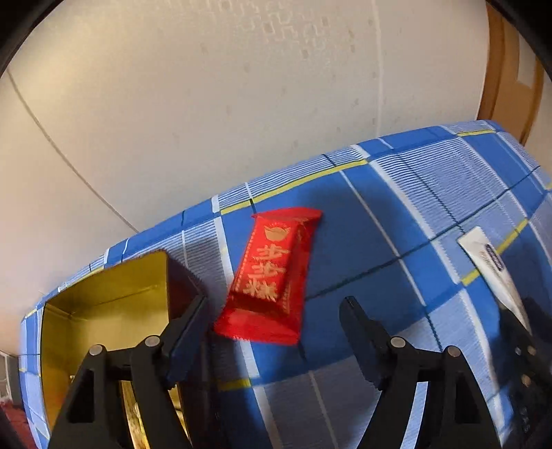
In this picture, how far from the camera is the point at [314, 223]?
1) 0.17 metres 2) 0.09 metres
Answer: 1
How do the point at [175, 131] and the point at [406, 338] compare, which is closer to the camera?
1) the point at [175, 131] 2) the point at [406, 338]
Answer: 2
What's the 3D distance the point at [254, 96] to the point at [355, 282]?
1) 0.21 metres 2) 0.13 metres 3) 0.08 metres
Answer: 1
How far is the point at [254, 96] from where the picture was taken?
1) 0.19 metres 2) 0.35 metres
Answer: 1
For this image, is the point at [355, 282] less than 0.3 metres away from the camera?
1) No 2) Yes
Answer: 2
